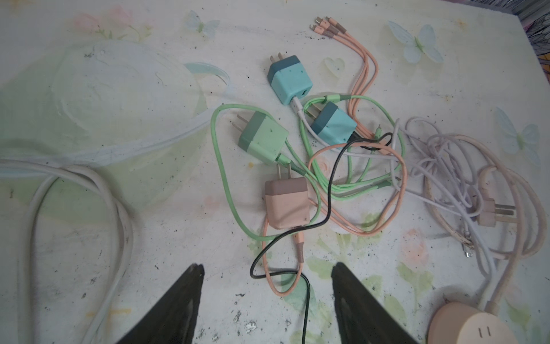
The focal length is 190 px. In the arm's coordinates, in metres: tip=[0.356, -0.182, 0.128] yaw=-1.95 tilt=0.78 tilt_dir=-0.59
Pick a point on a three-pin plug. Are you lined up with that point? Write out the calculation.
Three-pin plug: pixel (490, 213)
Spot straight below the gripper: (243, 251)
Offset right in the image ~ 0.316 m
Offset up in the image ~ 0.039 m
Image right, in the arm's axes = (cos(yaw), sin(yaw)) = (cos(-1.95), sin(-1.95)) = (-0.370, -0.929)
Image up, in the arm's axes = (-sin(yaw), cos(yaw)) = (0.929, -0.370)
Move = offset right * image right + offset up * image up = 0.316 * (-0.370, -0.929) + 0.039 * (0.929, -0.370) = (-0.081, -0.308) m
Target = tip + move = (0.356, -0.182) + (-0.081, -0.308) = (0.275, -0.490) m
Distance to move = sqrt((-0.081)**2 + (-0.308)**2) = 0.318 m
Lined up (within 0.02 m)? 0.318 >= 0.02, so no
